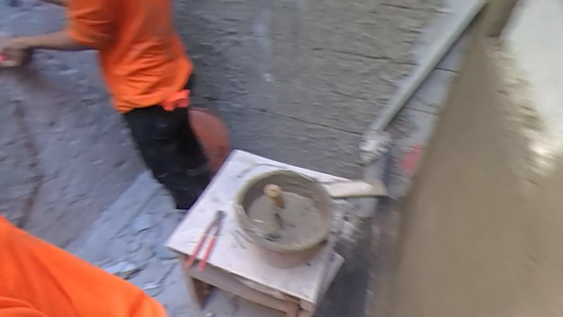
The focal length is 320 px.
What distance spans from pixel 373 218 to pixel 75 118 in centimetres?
153.8

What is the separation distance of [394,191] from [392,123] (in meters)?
0.434

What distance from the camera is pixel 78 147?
143.5 cm

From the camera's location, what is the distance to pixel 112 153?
5.195ft

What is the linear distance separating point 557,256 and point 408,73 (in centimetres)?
99.5

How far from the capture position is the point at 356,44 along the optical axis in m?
1.249

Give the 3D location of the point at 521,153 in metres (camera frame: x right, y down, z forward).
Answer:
(0.418, -0.008, 0.554)

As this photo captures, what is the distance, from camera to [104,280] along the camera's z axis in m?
0.339

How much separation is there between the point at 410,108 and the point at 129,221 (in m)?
1.468

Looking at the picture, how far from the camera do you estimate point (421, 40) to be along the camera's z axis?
1.173 metres

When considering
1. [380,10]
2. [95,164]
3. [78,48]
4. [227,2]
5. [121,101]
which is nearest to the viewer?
[78,48]

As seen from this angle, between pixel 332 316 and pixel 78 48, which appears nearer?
pixel 78 48

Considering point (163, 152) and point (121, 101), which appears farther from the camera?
point (163, 152)

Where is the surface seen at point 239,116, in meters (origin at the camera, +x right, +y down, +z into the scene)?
(-0.235, -0.232, 1.764)

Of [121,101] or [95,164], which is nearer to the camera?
[121,101]

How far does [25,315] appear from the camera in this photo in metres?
0.216

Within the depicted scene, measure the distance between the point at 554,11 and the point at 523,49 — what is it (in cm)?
10.7

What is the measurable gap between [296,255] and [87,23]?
34.70 inches

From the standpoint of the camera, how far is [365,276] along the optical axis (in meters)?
1.469

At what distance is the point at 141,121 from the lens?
111.4 centimetres

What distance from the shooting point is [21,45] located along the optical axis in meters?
1.002

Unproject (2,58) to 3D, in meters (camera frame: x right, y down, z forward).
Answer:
(-0.887, -0.316, 1.008)

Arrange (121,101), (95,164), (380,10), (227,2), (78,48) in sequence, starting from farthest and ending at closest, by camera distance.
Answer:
(95,164) → (227,2) → (380,10) → (121,101) → (78,48)
